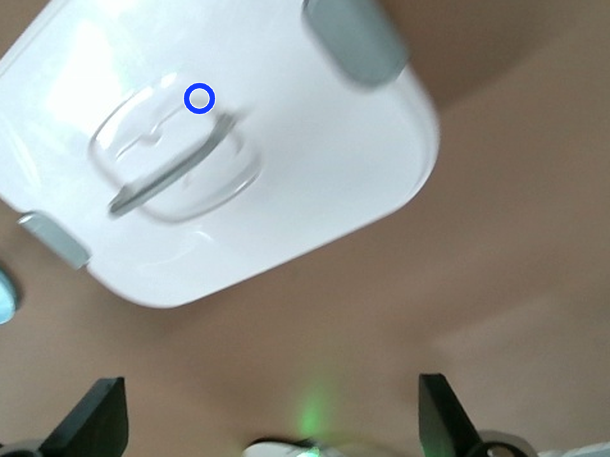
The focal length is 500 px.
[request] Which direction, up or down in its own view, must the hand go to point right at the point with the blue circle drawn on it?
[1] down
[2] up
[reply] [2] up
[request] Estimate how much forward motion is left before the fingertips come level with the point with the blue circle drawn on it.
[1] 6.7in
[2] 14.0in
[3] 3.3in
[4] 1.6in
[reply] [1] 6.7in
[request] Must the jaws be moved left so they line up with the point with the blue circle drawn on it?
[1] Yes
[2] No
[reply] [1] Yes
